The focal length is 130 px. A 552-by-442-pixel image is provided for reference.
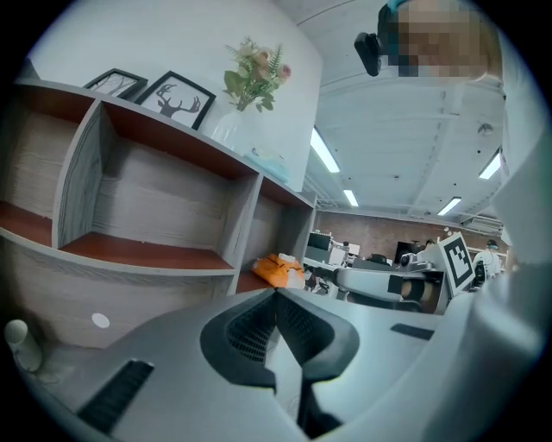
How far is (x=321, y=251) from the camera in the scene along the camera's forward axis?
8.265ft

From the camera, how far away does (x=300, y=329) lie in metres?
0.069

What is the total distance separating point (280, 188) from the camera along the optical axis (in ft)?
1.065

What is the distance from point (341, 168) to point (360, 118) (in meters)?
1.444

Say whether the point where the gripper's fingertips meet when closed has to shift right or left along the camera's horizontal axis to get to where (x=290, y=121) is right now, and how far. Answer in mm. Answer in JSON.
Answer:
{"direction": "right", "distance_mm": 57}

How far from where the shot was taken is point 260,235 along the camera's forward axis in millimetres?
455

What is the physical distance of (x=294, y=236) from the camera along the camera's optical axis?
0.473 metres

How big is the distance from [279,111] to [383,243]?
5.173 meters

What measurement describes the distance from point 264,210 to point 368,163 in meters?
2.848

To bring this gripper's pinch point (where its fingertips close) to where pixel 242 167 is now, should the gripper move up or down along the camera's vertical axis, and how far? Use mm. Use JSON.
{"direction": "up", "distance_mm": 164}

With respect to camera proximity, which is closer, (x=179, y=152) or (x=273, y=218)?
(x=179, y=152)

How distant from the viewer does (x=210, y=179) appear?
302 millimetres

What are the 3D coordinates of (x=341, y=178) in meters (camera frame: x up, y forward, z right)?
(1.130, 3.116, 1.739)

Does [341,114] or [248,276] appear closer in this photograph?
[248,276]

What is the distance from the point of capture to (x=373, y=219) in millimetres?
4056

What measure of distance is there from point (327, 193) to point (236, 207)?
433.2 centimetres

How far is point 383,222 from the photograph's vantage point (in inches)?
152.03

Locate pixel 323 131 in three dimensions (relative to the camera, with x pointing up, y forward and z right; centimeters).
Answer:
(148.8, 184.0, 78.2)

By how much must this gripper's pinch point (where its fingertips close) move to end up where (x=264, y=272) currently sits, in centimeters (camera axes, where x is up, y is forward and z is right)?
(-10.1, 26.4, -4.2)

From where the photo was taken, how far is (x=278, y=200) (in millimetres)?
460

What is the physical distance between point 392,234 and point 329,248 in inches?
125.19

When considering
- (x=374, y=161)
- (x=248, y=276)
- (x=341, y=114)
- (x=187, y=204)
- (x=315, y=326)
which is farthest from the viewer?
(x=374, y=161)

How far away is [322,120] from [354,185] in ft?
7.459

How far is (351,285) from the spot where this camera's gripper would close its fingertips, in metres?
0.075

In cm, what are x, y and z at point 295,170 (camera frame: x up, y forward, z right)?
(22.8, 55.8, 8.8)

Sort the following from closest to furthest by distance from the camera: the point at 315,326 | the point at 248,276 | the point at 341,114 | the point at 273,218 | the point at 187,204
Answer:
1. the point at 315,326
2. the point at 187,204
3. the point at 248,276
4. the point at 273,218
5. the point at 341,114
